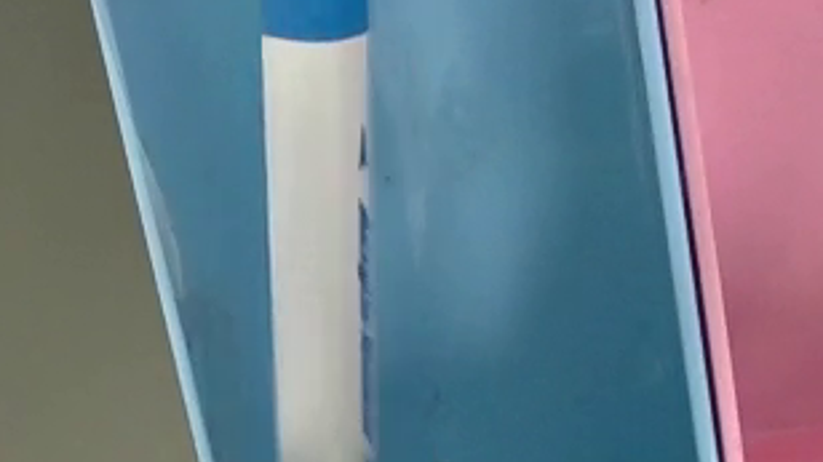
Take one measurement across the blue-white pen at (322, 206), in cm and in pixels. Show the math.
True size ~ 1.1 cm
Edges: (267, 207), (366, 206)
Apparent size = sqrt((366 - 267)**2 + (207 - 206)**2) = 99 px
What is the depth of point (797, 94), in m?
0.19
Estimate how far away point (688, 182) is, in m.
0.13
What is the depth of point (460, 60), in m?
0.20
